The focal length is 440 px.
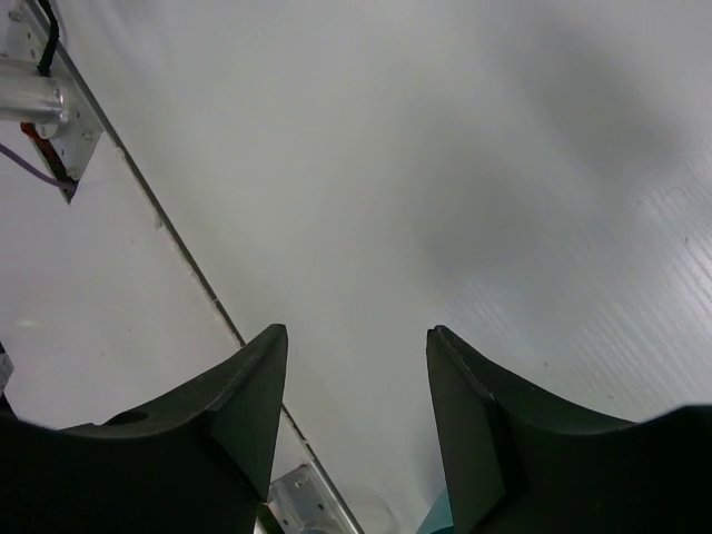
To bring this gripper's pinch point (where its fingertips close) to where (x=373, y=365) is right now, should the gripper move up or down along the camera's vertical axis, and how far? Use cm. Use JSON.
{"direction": "down", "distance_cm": 5.4}

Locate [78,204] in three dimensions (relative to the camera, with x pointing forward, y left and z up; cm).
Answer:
(52.3, 34.4, 8.3)

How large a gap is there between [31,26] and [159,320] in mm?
367

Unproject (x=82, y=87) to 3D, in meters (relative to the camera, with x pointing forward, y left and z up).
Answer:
(0.481, 0.313, 0.206)

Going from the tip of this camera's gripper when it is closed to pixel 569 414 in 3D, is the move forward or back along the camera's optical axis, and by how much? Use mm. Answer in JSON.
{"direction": "back", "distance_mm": 74}

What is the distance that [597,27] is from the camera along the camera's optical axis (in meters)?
0.23

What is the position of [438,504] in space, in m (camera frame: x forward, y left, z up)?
(0.280, -0.048, -0.150)

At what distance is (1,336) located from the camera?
0.73 m

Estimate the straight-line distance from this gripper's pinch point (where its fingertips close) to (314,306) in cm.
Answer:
22.9

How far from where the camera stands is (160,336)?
1.610 feet

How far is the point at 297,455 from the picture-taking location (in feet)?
1.37

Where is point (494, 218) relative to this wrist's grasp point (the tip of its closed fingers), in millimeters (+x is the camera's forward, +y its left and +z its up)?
(134, -87, 56)

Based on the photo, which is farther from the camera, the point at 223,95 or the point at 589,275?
the point at 223,95

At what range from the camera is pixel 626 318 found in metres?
0.26

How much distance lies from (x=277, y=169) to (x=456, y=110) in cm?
15.7

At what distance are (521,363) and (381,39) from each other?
0.24m

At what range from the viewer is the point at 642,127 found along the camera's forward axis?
0.23m

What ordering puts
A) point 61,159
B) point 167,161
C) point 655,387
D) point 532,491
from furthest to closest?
point 61,159 > point 167,161 > point 655,387 > point 532,491

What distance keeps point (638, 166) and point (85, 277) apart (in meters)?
0.59

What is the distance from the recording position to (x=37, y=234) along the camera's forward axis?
0.59 m

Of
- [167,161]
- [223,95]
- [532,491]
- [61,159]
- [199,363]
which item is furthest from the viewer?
[61,159]

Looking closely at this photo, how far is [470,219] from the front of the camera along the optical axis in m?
0.29

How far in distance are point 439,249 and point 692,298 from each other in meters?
0.15

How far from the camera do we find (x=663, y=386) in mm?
253

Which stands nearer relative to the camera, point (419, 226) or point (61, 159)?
point (419, 226)

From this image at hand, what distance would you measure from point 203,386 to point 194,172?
1.207 ft

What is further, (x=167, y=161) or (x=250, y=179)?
(x=167, y=161)
